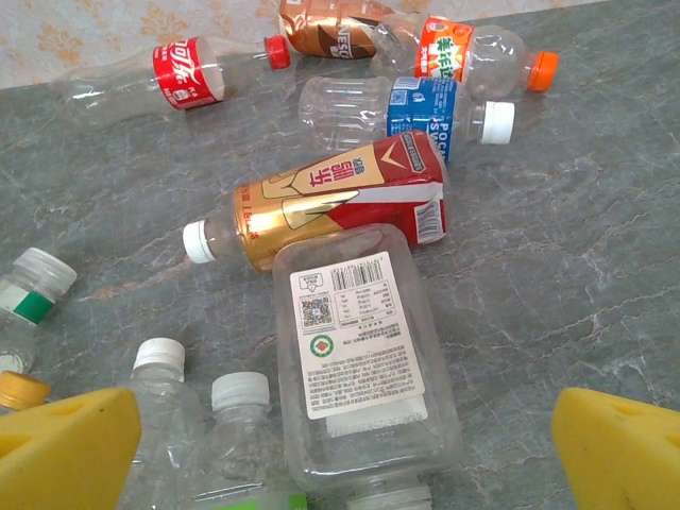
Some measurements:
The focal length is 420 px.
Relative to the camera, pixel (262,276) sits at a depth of 31.6 cm.
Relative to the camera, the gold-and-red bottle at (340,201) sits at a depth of 26.0 cm.
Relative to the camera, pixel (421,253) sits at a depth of 30.2 cm.
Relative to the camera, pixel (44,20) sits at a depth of 47.9 cm.
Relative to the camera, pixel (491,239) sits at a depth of 29.7 cm.
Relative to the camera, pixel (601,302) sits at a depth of 26.0 cm.
